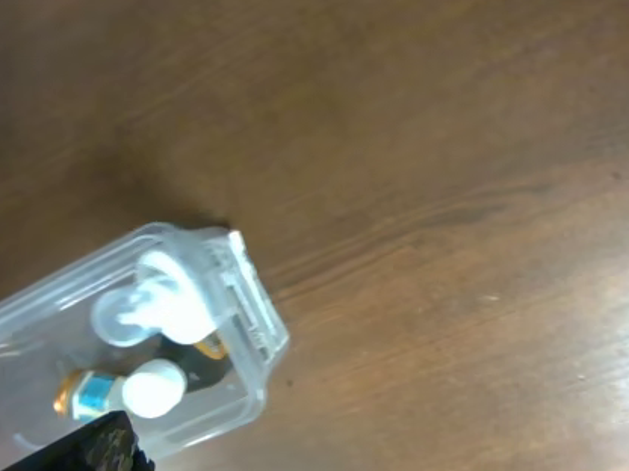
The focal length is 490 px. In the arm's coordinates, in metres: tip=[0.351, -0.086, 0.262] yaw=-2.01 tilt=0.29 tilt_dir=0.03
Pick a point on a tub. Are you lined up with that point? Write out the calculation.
Tub: at (256, 313)
Going straight down, the gripper lands at: (421, 243)
Offset right in the image ≈ -0.113 m
Offset up in the image ≈ -0.046 m
Image right, in the arm's axes = (cos(yaw), sin(yaw)) = (cos(-2.01), sin(-2.01)) = (-0.425, -0.905)
Image up, in the arm's axes = (-sin(yaw), cos(yaw)) = (0.905, -0.425)
Move = offset right × image right + offset up × image up = -0.113 × (-0.425, -0.905) + (-0.046) × (0.905, -0.425) = (0.006, 0.122) m
Target = tip + move = (0.351, -0.086) + (0.006, 0.122) = (0.357, 0.036) m
Distance to move = √(0.006² + 0.122²) = 0.122 m
Lined up (within 0.02 m)? 0.122 ≥ 0.02, so no
